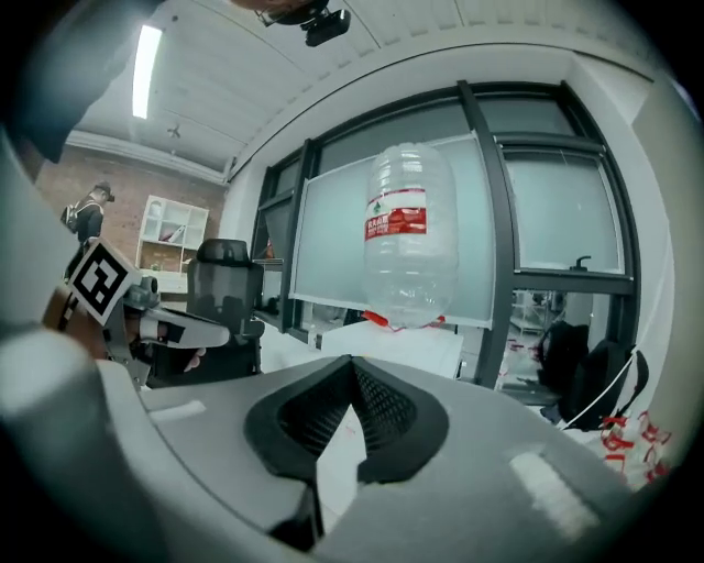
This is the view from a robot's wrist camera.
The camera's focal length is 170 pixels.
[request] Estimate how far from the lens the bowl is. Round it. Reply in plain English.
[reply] I can't spot any bowl.
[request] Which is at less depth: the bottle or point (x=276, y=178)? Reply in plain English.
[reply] Between the bottle and point (x=276, y=178), the lens is nearest to the bottle.
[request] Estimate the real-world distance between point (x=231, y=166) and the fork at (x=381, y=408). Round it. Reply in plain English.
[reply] I can't answer that: there isn't a fork in the photo.
